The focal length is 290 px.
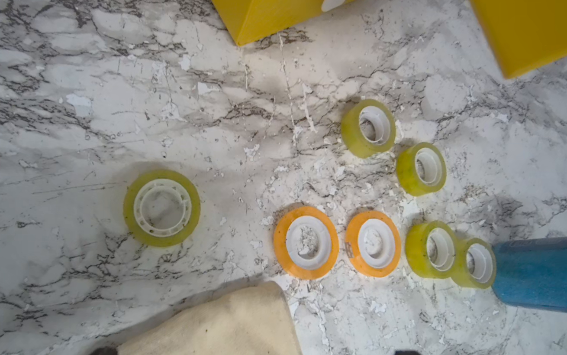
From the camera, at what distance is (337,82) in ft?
0.974

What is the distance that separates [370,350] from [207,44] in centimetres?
27.3

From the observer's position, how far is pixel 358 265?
0.249 metres

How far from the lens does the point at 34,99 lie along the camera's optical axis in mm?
180

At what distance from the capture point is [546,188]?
0.402 metres

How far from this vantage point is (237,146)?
234mm

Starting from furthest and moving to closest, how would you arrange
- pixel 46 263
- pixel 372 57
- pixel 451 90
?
pixel 451 90
pixel 372 57
pixel 46 263

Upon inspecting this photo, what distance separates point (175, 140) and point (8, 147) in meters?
0.103

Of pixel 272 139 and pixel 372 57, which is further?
pixel 372 57

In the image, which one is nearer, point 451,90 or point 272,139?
point 272,139

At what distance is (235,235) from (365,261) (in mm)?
114

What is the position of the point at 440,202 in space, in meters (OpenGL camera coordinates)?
(0.160, -0.025, -0.318)

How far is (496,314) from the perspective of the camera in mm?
313

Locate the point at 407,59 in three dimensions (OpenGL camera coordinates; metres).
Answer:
(0.135, 0.121, -0.349)

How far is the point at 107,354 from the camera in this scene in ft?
0.280

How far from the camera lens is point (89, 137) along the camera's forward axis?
189 mm

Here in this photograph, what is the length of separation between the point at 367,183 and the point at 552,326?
273 mm

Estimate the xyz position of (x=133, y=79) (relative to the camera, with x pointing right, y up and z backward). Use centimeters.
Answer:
(-11.2, 6.8, -21.1)

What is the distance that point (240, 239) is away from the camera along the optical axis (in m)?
0.217

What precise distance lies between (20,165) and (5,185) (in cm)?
1.4

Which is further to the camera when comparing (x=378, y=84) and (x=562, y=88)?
(x=562, y=88)

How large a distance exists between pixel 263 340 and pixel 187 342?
5.2 cm

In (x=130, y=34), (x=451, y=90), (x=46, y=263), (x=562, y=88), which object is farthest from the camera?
(x=562, y=88)
